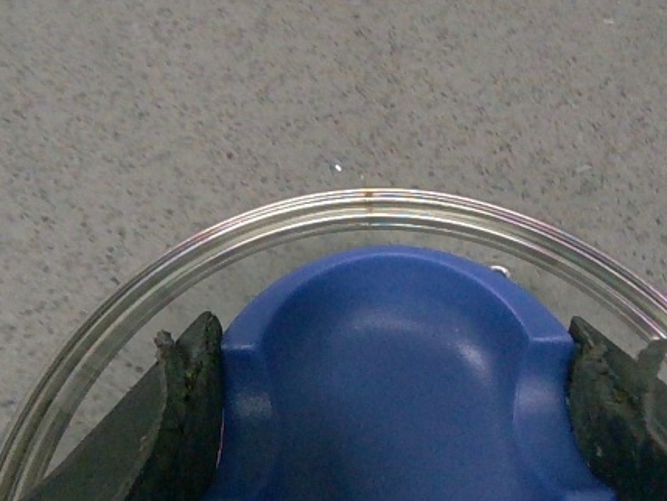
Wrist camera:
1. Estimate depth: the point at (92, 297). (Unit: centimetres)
21.8
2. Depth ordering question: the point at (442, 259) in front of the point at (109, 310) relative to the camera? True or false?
true
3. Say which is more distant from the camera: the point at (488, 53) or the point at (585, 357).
point at (488, 53)
